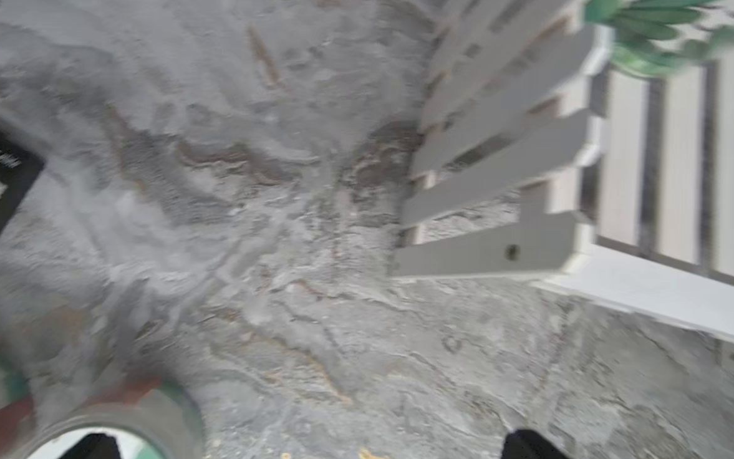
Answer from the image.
[INFO] the spot at pixel 708,375 observed depth: 37.6 cm
[INFO] the spot at pixel 125,419 observed depth: 17.5 cm
[INFO] the spot at pixel 663,443 observed depth: 35.5 cm
[INFO] the spot at pixel 260,123 observed depth: 29.4 cm
[INFO] the spot at pixel 651,189 observed depth: 22.3 cm
[INFO] the spot at pixel 350,237 observed depth: 30.2 cm
[INFO] the spot at pixel 219,122 z-depth: 28.4 cm
